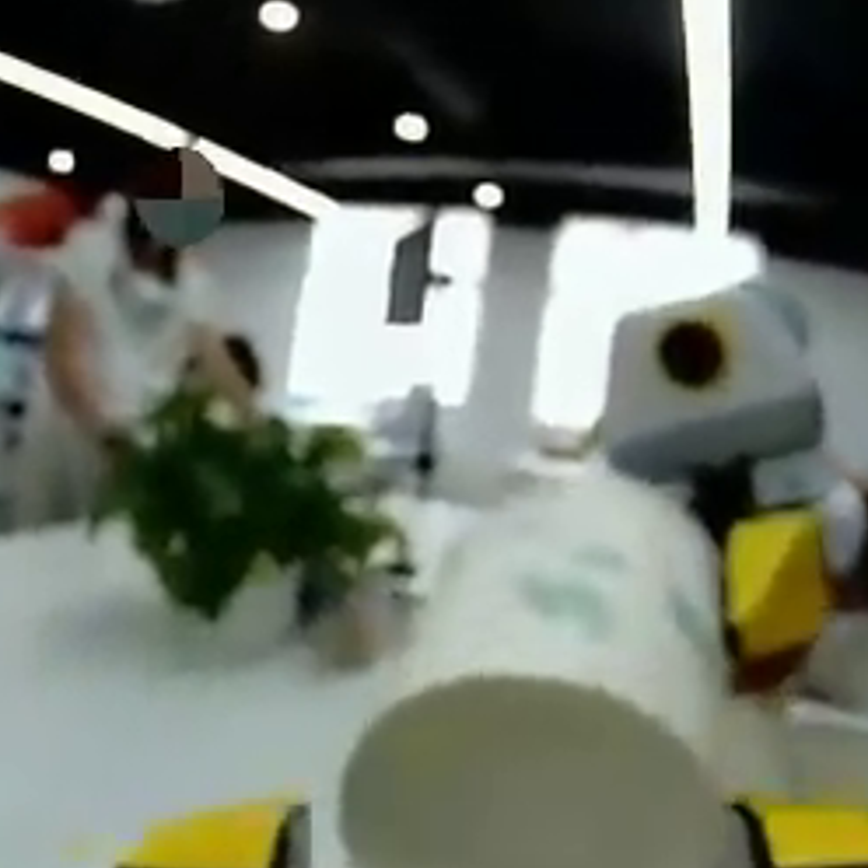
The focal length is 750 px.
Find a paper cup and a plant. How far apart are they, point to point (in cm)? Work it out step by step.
Paper cup: at (530, 803), depth ≈ 8.6 cm
Plant: at (225, 495), depth ≈ 76.8 cm
Difference in the image plane ≈ 30.0 cm
Depth difference = 76.8 - 8.6 = 68.2 cm
Total distance = √(difference in the image plane² + depth difference²) = √(30.0² + 68.2²) = 74.5 cm
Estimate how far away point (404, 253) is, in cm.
231.9
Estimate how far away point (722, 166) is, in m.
3.793
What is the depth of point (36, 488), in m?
1.380
